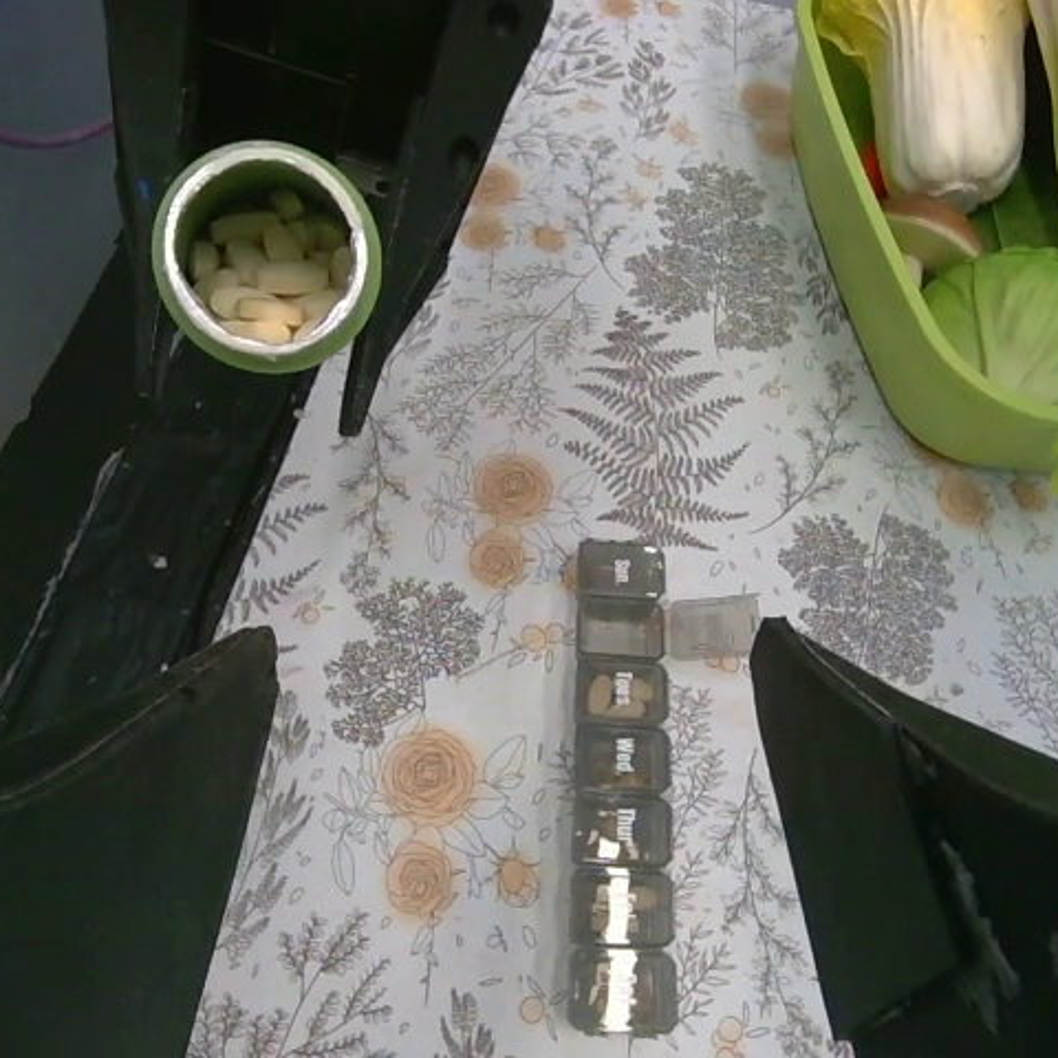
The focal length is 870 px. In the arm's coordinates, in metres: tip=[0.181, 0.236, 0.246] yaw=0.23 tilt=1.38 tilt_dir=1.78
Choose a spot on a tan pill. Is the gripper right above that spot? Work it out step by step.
Tan pill: at (285, 276)
Going straight down, the gripper lands at: (459, 863)
Gap right in the picture ≈ -0.052 m
Gap up in the picture ≈ 0.087 m
Picture right, in the arm's axes = (cos(yaw), sin(yaw)) = (cos(0.23), sin(0.23)) = (0.974, 0.228)
Picture up, in the arm's axes = (-sin(yaw), cos(yaw)) = (-0.228, 0.974)
Move = gap right × picture right + gap up × picture up = -0.052 × (0.974, 0.228) + 0.087 × (-0.228, 0.974) = (-0.070, 0.073) m
Target = tip + move = (0.181, 0.236) + (-0.070, 0.073) = (0.111, 0.309) m
Distance to move = √((-0.070)² + 0.073²) = 0.101 m
Lined up (within 0.02 m)? 0.101 ≥ 0.02, so no
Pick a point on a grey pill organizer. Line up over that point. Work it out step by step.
Grey pill organizer: at (622, 990)
Going straight down, the gripper lands at: (459, 863)
Gap right in the picture ≈ 0.060 m
Gap up in the picture ≈ -0.046 m
Picture right, in the arm's axes = (cos(yaw), sin(yaw)) = (cos(0.23), sin(0.23)) = (0.974, 0.228)
Picture up, in the arm's axes = (-sin(yaw), cos(yaw)) = (-0.228, 0.974)
Move = gap right × picture right + gap up × picture up = 0.060 × (0.974, 0.228) + (-0.046) × (-0.228, 0.974) = (0.069, -0.031) m
Target = tip + move = (0.181, 0.236) + (0.069, -0.031) = (0.250, 0.205) m
Distance to move = √(0.069² + (-0.031)²) = 0.076 m
Lined up before the move (within 0.02 m)? 0.076 ≥ 0.02, so no
